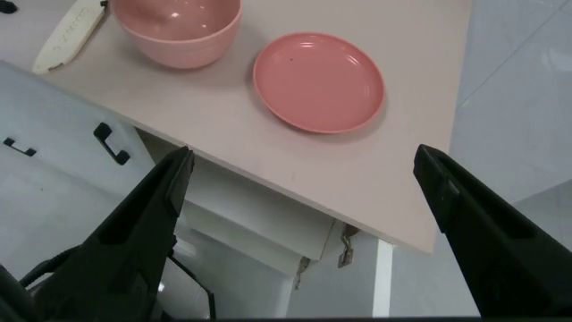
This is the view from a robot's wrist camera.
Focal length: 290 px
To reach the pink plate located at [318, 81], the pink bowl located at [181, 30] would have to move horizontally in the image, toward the right.
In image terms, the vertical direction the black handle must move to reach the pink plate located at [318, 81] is up.
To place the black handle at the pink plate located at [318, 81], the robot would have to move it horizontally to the right in the image.
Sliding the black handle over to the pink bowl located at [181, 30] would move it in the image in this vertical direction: up.
